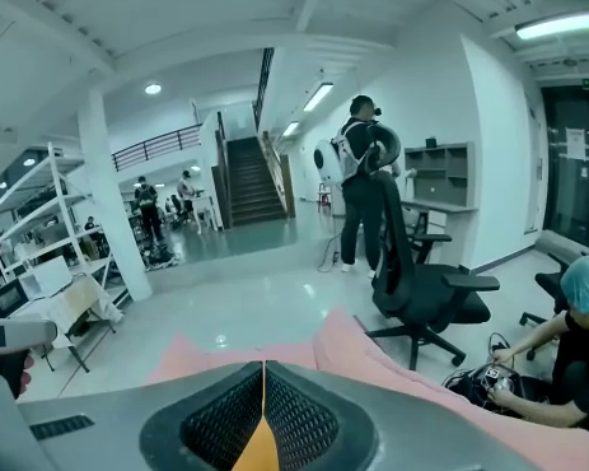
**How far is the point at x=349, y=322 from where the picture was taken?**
The depth is 20.4 in.

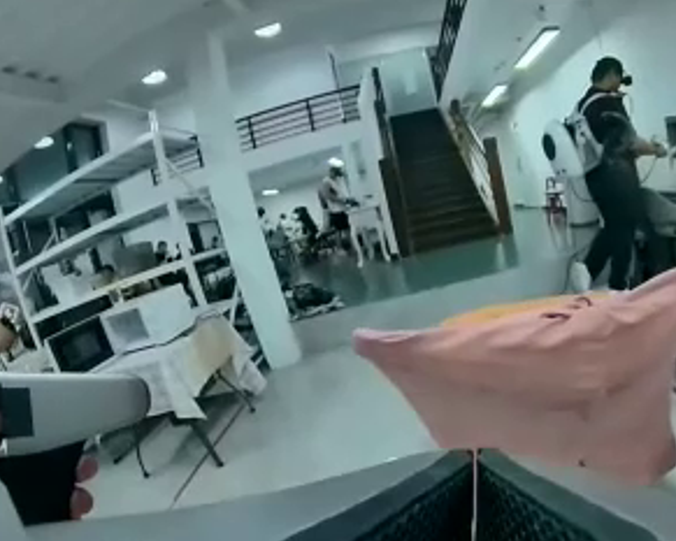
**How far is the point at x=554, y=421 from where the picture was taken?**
The depth is 16.2 in.

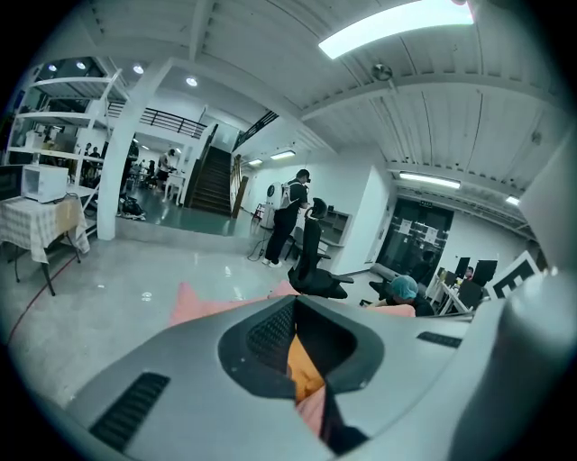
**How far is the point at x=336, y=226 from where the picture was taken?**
The depth is 99.9 in.

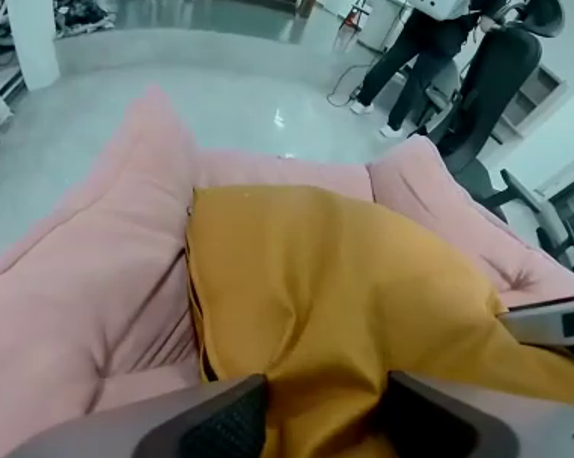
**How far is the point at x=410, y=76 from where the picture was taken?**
The depth is 55.3 in.

